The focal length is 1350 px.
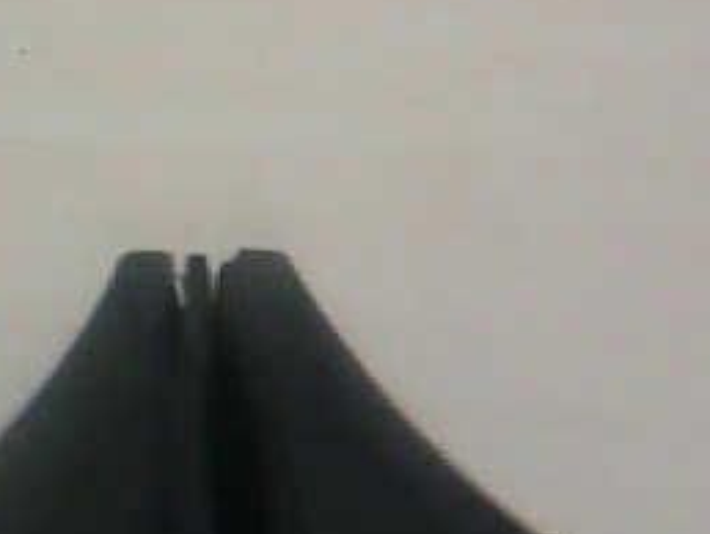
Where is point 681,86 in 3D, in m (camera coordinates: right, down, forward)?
(0.110, -0.061, 0.467)

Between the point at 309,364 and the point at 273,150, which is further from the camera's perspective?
the point at 273,150

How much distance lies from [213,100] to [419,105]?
0.07 meters

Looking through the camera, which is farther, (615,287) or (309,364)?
(615,287)

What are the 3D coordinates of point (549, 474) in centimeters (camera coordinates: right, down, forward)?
(4.6, 4.8, 34.4)

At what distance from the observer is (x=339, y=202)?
418 mm

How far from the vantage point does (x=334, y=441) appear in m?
0.09

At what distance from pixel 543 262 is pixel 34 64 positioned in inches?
7.56

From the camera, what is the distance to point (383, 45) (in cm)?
48.3

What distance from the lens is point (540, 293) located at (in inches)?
15.37

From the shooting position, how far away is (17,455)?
82 millimetres

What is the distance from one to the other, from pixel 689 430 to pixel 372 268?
0.10 meters

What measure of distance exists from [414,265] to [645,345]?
2.59 inches

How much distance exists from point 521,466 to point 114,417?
0.873 ft

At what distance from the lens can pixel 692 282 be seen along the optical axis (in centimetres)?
39.6

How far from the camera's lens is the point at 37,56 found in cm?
47.1

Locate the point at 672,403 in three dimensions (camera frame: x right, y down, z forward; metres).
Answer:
(0.079, 0.033, 0.363)

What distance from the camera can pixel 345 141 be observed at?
442mm

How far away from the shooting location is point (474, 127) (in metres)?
0.45

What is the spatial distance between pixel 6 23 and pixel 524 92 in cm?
19.0
